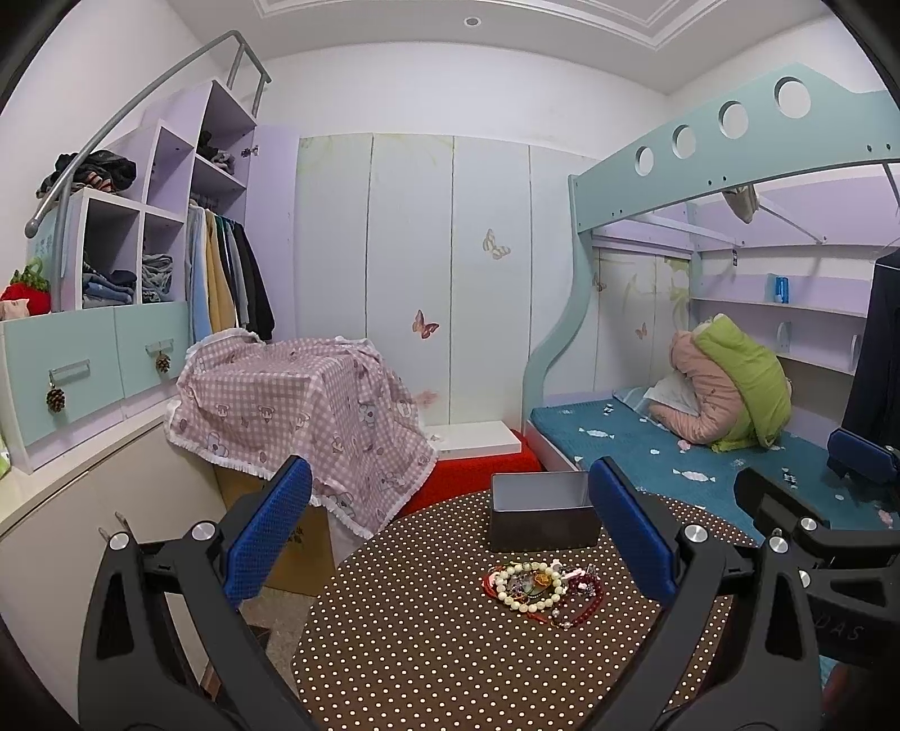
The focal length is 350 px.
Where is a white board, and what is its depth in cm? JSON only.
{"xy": [492, 204], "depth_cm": 155.6}
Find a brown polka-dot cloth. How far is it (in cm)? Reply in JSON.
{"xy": [404, 643], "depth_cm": 24.5}
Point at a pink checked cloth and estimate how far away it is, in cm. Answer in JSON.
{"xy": [326, 402], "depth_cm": 84.4}
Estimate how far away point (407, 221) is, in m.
1.521
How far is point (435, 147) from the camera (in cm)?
146.6
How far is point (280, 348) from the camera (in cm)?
118.8
